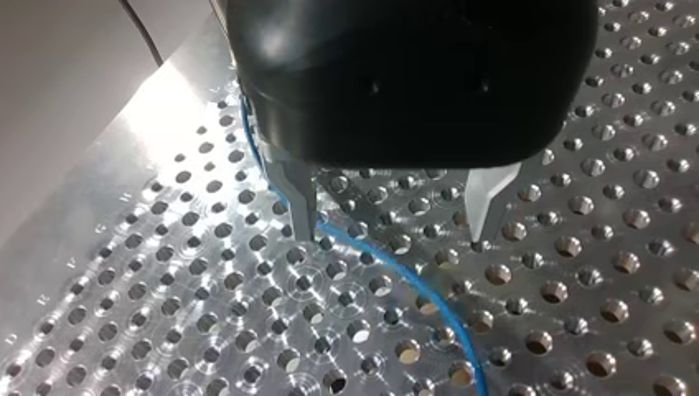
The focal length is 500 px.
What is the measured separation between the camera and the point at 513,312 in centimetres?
18.3

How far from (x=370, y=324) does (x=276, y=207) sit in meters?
0.074

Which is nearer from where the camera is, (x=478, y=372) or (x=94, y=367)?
(x=478, y=372)

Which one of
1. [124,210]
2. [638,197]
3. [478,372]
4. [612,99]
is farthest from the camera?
[124,210]

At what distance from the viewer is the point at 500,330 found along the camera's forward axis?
0.177 m

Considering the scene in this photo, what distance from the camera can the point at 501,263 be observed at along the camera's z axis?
0.626 ft

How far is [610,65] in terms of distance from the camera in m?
0.234

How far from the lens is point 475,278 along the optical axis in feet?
0.624

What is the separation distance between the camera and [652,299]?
0.174m

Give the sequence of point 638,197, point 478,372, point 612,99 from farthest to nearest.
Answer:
point 612,99, point 638,197, point 478,372

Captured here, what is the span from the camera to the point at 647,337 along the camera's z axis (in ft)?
0.545

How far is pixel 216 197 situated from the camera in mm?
241

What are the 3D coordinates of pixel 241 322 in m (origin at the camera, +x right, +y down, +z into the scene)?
(-0.046, 0.044, 0.201)

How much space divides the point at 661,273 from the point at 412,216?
0.092 m

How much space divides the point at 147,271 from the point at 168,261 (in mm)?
10

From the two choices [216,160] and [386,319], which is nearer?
[386,319]

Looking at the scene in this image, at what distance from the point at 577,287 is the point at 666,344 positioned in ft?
0.104

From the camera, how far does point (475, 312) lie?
0.183m

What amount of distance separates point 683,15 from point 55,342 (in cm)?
32.5

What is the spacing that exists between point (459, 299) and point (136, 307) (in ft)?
0.446

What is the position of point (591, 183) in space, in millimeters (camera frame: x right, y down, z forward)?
(94, -12, 202)

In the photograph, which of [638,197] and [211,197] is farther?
[211,197]

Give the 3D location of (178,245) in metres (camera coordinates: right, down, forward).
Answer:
(-0.081, 0.014, 0.230)
